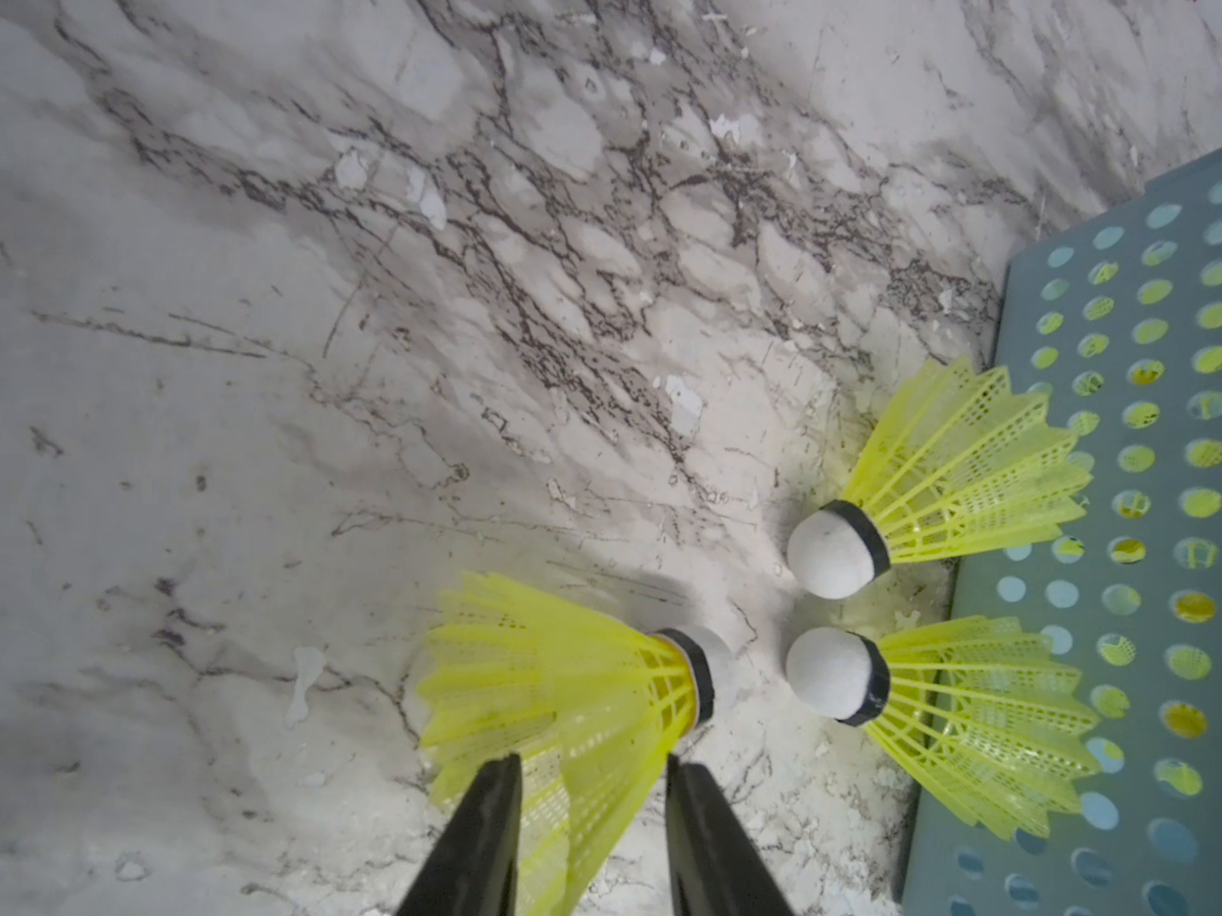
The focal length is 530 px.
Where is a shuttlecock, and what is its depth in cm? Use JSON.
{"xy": [956, 694], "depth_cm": 16.3}
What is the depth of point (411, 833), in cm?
12.8
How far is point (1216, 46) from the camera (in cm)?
35.4
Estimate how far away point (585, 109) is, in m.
0.155
